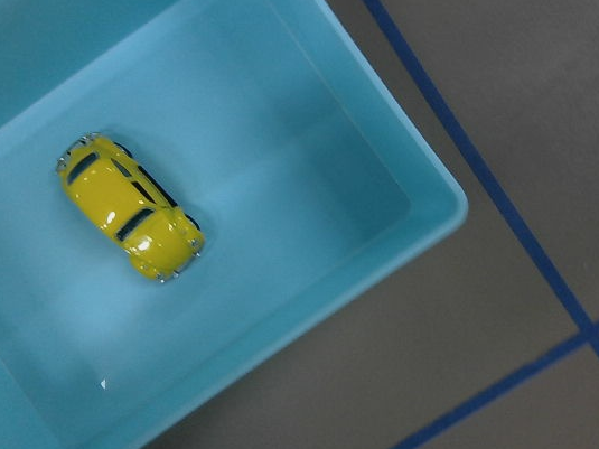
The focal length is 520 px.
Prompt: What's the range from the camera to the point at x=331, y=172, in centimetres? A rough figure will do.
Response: Approx. 36 cm.

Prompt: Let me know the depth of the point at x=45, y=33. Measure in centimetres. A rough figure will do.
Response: Approx. 32 cm.

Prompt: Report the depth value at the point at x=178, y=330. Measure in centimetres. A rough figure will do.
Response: Approx. 37 cm.

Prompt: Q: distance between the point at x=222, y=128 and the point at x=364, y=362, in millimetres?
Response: Approx. 193 mm.

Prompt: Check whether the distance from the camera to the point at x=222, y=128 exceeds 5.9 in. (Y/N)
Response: Y.

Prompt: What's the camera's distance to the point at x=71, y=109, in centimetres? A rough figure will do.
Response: Approx. 37 cm.

